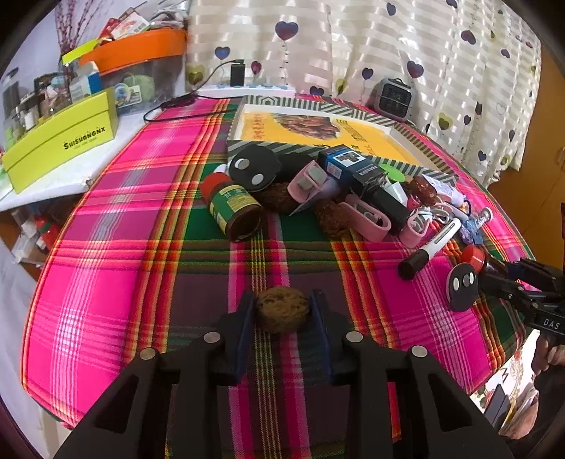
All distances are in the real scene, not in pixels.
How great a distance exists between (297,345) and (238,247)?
78 millimetres

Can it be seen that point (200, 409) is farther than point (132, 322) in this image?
No

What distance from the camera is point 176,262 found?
13.9cm

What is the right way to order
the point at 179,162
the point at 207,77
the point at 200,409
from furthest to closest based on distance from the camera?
the point at 207,77 → the point at 179,162 → the point at 200,409

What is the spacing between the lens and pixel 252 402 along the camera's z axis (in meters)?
0.089

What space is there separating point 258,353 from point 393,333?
0.285 ft

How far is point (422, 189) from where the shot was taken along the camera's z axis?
18.3 centimetres

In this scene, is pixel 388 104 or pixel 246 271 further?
pixel 388 104

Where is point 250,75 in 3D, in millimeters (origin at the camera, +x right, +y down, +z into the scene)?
(-93, -478, 495)

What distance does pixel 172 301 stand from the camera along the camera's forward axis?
0.121 metres

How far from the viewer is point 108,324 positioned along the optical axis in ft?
0.328

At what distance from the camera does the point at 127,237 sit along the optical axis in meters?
0.146

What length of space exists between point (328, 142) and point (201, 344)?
0.290 metres

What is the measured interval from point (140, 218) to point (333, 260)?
166mm

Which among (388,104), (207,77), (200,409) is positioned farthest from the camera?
(388,104)

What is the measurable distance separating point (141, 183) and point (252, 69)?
1.724 ft

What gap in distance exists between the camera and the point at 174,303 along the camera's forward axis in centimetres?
12.0

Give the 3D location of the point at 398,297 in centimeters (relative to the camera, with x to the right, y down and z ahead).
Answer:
(8.5, 4.1, 13.9)

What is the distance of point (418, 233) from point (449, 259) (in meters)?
0.055

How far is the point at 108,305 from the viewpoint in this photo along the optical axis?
0.355 feet

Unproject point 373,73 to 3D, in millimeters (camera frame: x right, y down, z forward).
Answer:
(288, -526, 490)

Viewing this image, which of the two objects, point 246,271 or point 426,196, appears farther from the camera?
point 426,196

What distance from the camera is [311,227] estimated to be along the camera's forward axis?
17.5 cm
